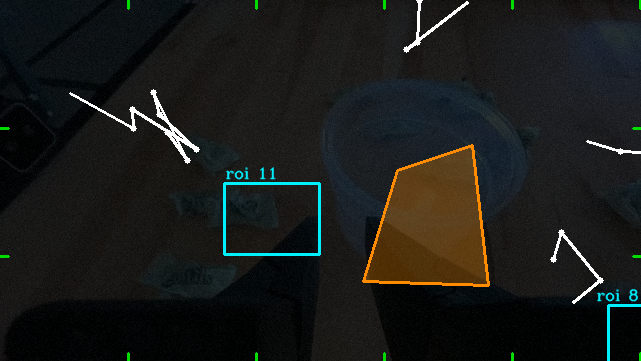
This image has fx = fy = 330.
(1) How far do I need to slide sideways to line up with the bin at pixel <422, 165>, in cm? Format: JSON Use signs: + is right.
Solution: {"right_cm": 7.6}
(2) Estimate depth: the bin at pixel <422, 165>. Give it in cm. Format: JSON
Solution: {"answer_cm": 27.0}
